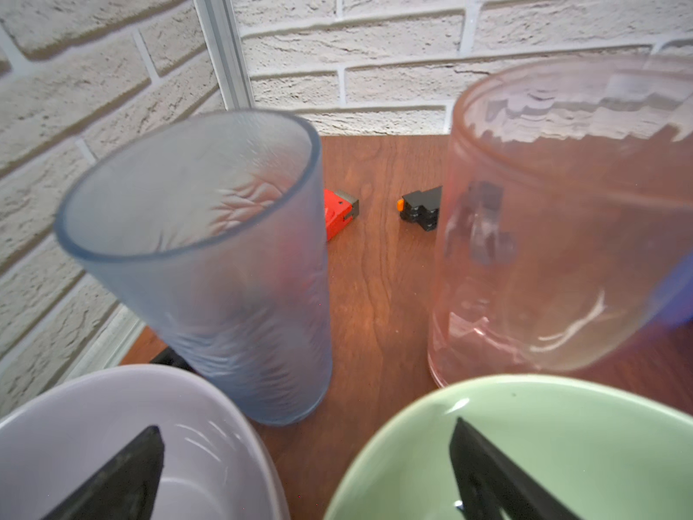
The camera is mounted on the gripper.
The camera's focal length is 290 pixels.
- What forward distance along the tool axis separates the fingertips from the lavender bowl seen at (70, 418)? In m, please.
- The approach-axis offset between the TCP and the lavender bowl seen at (70, 418) is 0.027 m.
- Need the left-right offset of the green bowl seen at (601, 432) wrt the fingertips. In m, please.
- Relative to the jaws, the side-to-side position of the green bowl seen at (601, 432) is 0.109 m to the right.
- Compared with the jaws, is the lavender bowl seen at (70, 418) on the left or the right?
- Relative to my fingers, the lavender bowl seen at (70, 418) is on my left.
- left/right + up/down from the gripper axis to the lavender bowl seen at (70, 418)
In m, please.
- In gripper coordinates, pointing the fingers straight at the lavender bowl seen at (70, 418) calls for a shift of 0.104 m to the left and 0.025 m down.
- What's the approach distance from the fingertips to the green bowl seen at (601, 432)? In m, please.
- Counting only the direction the gripper points, the green bowl seen at (601, 432) is ahead of the jaw tips by 0.008 m.
